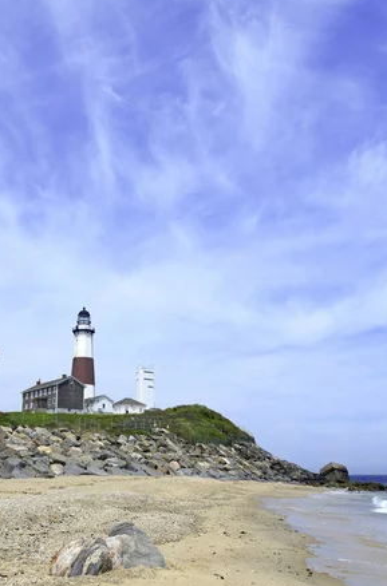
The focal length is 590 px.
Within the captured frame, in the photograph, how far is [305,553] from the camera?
14.2 meters

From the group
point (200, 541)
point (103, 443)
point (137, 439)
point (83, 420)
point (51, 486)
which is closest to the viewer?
point (200, 541)

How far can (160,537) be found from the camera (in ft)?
44.5

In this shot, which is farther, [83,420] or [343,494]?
[83,420]

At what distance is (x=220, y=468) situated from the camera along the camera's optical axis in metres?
50.9

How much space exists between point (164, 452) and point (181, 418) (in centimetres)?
2086

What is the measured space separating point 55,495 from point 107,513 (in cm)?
406

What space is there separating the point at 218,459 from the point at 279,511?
99.3 feet

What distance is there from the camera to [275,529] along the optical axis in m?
18.2

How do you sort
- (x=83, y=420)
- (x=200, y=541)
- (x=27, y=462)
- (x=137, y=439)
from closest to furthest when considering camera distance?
(x=200, y=541) < (x=27, y=462) < (x=137, y=439) < (x=83, y=420)

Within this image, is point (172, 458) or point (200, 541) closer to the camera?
point (200, 541)

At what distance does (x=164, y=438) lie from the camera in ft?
181

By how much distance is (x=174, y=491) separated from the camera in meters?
26.6

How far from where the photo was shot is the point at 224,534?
614 inches

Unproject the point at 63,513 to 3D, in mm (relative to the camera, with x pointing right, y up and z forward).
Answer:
(-3239, -5530, 14443)

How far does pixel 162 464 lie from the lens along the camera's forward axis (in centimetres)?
4151

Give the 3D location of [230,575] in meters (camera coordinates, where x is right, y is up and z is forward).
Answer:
(0.67, -5.07, 10.36)

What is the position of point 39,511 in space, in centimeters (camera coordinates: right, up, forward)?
(-375, -537, 1408)

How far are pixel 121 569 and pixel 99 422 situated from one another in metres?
52.6

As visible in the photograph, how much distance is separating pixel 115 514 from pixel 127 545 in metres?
5.86

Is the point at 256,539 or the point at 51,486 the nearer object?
the point at 256,539

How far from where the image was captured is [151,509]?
61.0ft

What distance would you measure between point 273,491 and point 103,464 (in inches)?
497
